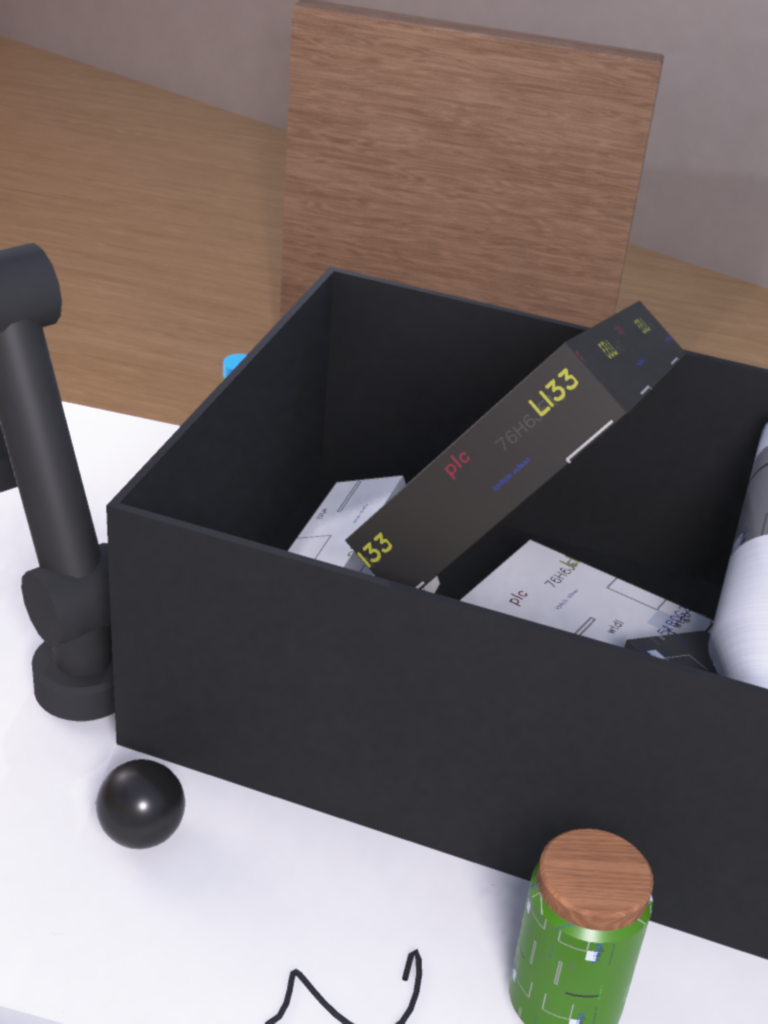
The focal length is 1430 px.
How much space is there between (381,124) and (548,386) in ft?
6.944

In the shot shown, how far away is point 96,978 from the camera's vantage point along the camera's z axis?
35.60 inches

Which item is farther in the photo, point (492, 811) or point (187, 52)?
point (187, 52)

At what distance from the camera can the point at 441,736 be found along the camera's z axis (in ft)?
3.116

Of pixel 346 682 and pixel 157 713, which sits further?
pixel 157 713

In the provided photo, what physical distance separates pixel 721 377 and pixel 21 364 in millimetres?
560

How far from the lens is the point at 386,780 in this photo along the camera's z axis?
3.250 feet

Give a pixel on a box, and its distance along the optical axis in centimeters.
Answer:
[516,447], 90.1 centimeters

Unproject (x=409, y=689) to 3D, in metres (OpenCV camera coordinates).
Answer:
(0.017, 0.116, 0.937)

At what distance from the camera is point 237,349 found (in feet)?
11.009

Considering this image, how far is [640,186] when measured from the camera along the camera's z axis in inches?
154.09

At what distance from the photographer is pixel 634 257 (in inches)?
155.04

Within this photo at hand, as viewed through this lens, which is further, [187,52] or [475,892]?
[187,52]

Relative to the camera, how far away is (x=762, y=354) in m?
3.538

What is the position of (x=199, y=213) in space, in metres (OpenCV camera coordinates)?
(-0.509, -0.824, 3.950)

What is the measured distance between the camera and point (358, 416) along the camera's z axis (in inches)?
52.02

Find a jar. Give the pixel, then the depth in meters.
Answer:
[581, 930], 0.828 meters

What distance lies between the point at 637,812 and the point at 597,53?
207.9 centimetres

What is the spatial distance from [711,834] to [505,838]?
0.144 m
